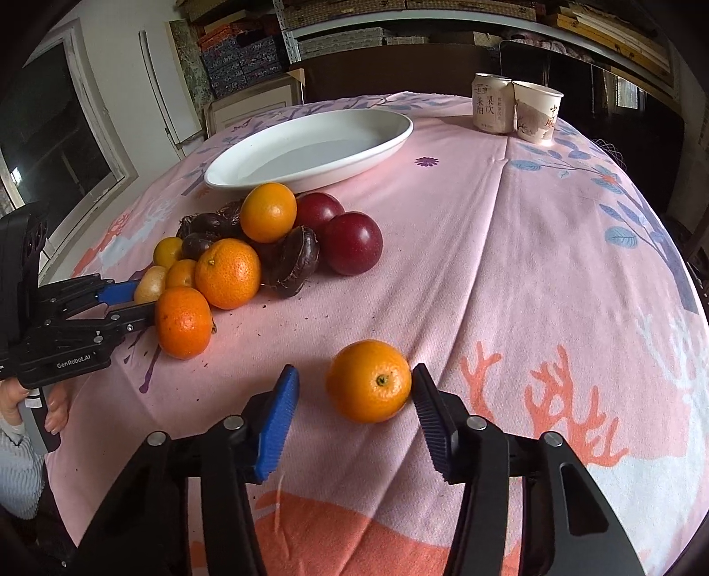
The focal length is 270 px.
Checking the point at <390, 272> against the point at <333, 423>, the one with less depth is the point at <333, 423>.
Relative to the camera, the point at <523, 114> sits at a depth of 0.25 metres.
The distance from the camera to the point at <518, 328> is 0.13 metres.
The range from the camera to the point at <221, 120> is 1.12 metres.
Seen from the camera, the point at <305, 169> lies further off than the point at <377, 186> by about 0.04 metres.
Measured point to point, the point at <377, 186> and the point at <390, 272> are 0.11 metres apart.
